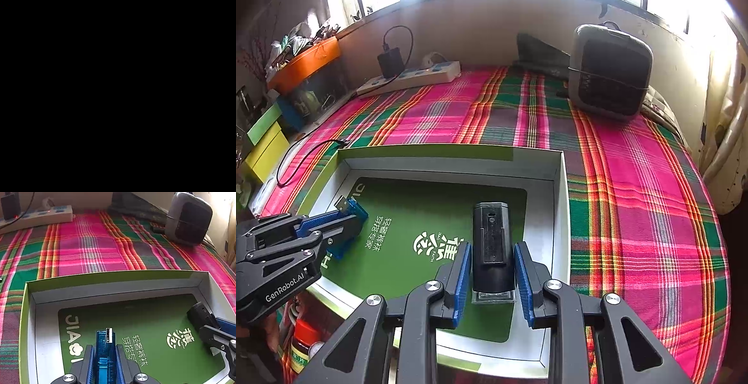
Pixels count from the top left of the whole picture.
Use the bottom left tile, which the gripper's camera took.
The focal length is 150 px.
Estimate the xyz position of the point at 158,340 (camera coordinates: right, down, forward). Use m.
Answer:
(0.044, 0.053, 0.144)

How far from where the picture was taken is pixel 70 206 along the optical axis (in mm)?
333

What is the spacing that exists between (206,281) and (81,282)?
18.5cm

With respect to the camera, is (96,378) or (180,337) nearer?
(96,378)

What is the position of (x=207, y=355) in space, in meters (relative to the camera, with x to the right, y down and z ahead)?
(0.113, 0.076, 0.141)

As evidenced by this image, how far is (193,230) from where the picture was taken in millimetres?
308

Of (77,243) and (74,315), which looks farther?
(77,243)

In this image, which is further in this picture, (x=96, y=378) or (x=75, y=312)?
(x=75, y=312)

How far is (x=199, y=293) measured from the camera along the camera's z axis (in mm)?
210

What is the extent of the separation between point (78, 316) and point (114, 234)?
20.5 centimetres

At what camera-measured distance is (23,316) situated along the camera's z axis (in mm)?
101

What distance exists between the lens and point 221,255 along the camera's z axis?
1.578ft

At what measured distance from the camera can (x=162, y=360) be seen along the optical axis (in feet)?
0.423

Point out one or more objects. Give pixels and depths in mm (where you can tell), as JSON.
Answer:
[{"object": "clear blue USB adapter", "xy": [105, 359]}, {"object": "white power strip", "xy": [27, 220], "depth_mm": 267}, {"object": "shallow green-and-white box", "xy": [32, 302], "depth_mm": 129}]

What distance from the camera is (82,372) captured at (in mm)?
73

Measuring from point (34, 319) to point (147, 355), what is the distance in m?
0.120

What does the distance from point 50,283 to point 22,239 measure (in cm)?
19.2

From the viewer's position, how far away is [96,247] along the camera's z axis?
242 mm
